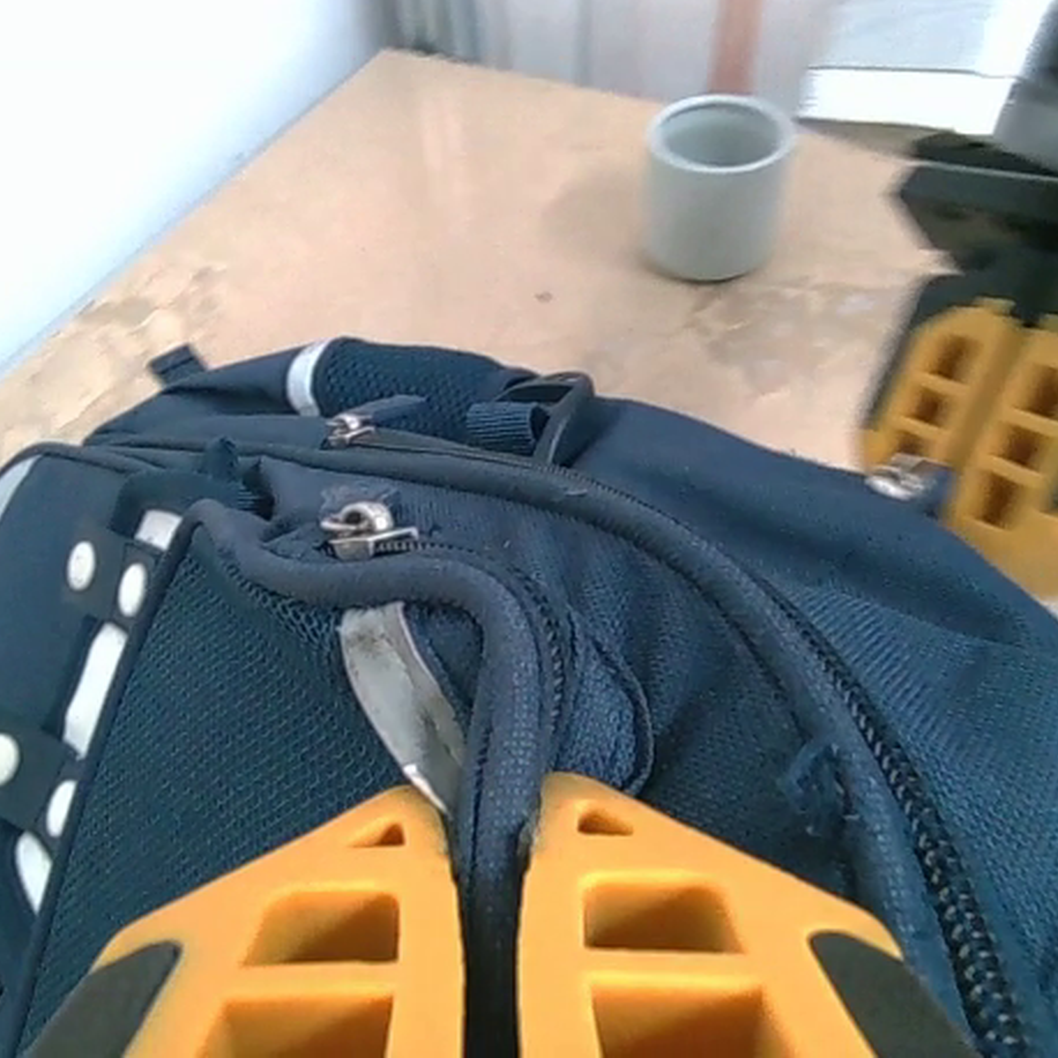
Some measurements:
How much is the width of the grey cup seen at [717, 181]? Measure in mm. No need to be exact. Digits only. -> 72
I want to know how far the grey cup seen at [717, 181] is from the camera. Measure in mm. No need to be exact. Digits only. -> 451
